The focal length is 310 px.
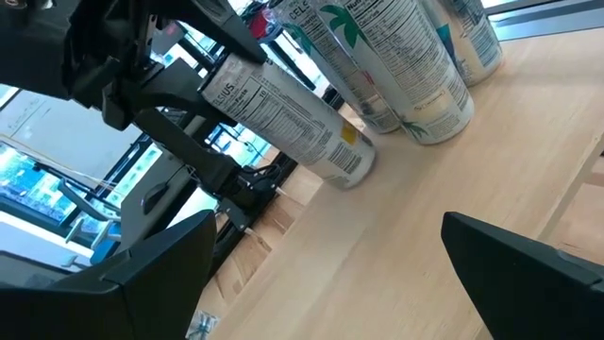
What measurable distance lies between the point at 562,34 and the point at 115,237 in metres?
2.940

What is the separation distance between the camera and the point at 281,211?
62.3 cm

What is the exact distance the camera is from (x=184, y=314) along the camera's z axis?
0.274 ft

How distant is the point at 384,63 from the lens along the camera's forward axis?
0.670 ft

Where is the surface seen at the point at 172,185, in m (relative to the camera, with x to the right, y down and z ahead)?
(-0.456, 0.052, 1.022)

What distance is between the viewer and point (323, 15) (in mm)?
194

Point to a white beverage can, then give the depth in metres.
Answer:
(287,108), 0.224 metres

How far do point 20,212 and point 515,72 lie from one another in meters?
3.829

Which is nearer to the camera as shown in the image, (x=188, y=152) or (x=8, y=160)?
(x=188, y=152)

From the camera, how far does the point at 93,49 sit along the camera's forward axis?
0.649ft

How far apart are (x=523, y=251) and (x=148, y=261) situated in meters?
0.088

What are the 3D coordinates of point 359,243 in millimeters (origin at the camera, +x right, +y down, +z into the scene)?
(41, 59, 247)

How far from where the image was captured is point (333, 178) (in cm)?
27.5

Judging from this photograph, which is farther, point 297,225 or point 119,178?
point 119,178

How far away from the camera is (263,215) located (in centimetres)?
65.5

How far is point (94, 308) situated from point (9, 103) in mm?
3414

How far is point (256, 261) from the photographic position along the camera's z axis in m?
0.577
